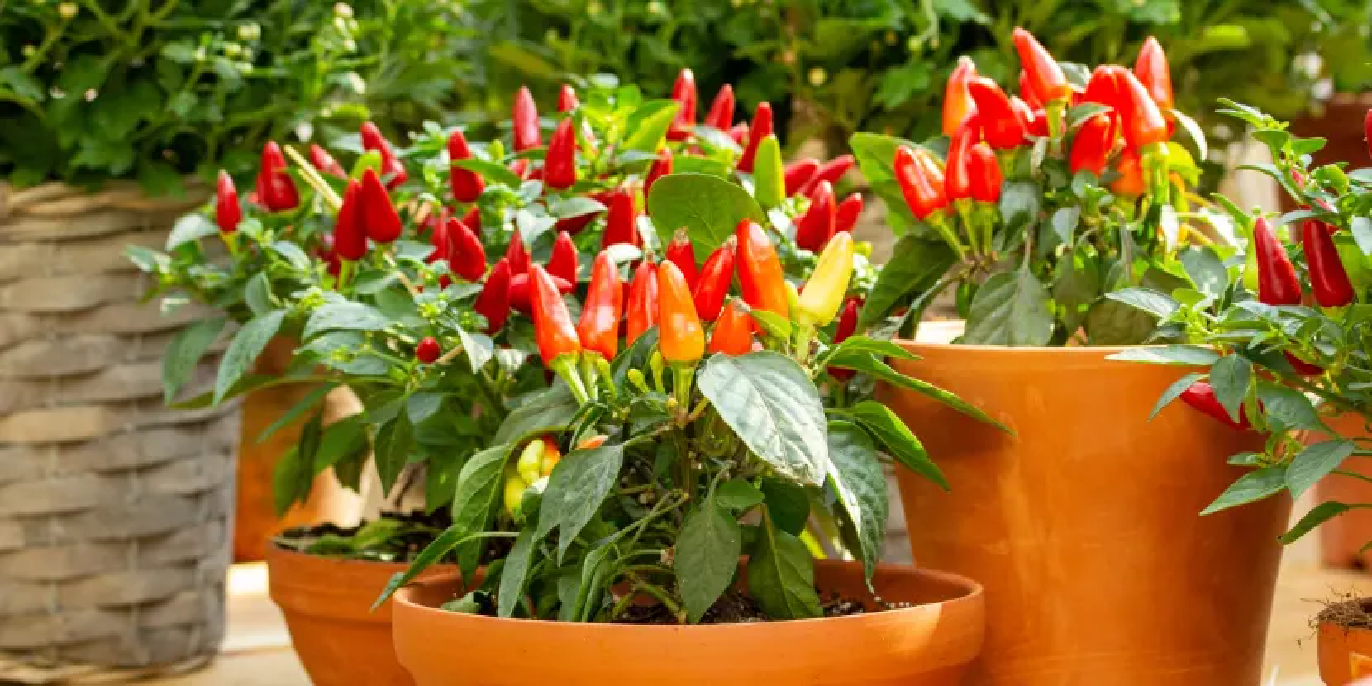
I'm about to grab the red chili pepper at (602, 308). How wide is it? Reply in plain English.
To grasp the red chili pepper at (602, 308), the gripper must open about 0.5 inches.
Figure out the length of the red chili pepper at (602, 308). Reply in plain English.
The object referred to as the red chili pepper at (602, 308) is roughly 1.3 inches long.
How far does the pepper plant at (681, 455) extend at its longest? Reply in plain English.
Taking its longest dimension, the pepper plant at (681, 455) measures about 7.3 inches.
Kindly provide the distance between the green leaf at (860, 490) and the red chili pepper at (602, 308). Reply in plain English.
The green leaf at (860, 490) and the red chili pepper at (602, 308) are 4.0 inches apart.
